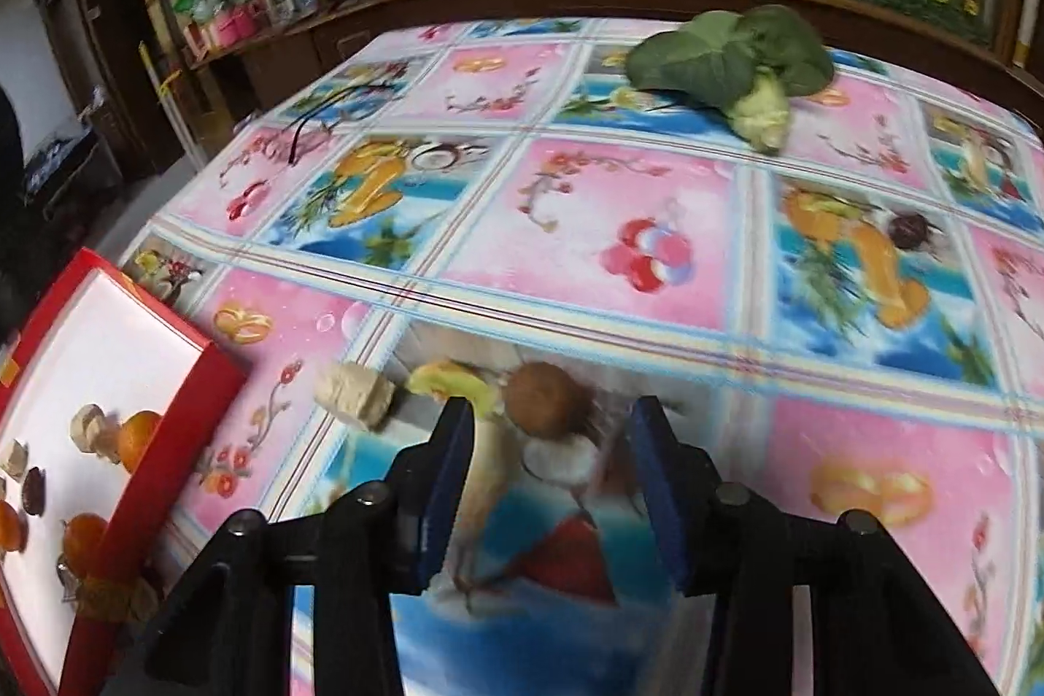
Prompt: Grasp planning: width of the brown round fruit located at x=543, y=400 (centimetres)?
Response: 2.4

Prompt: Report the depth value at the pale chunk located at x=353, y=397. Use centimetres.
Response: 13.8

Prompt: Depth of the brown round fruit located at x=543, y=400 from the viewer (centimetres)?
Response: 13.0

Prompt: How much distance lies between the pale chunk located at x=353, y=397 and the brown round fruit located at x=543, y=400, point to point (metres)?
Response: 0.064

